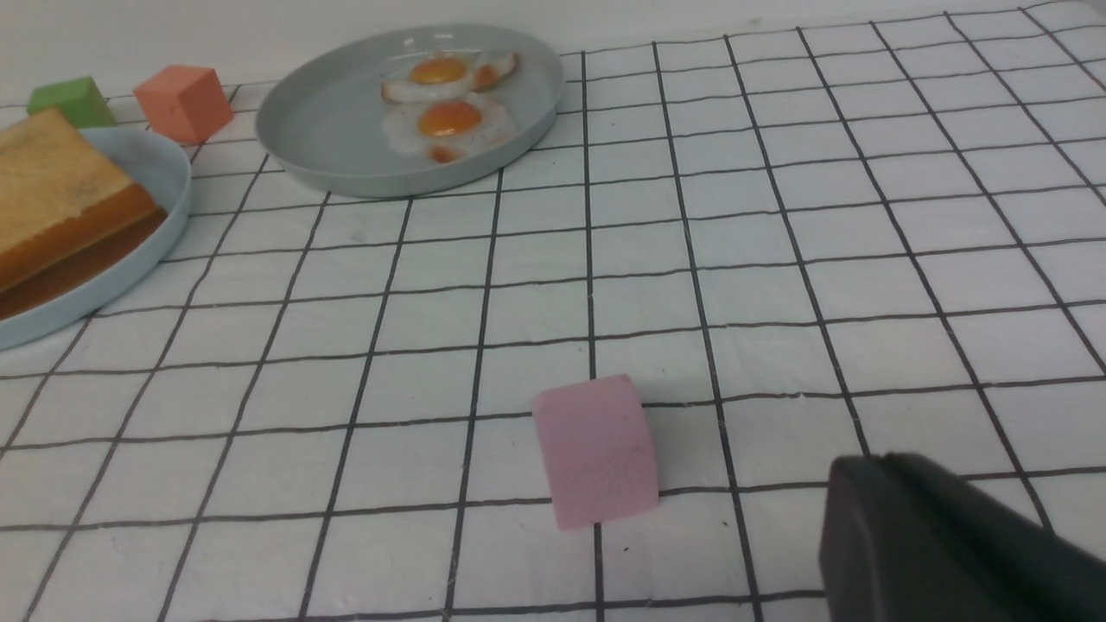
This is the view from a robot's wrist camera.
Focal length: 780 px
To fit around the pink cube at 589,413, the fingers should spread 4 cm.
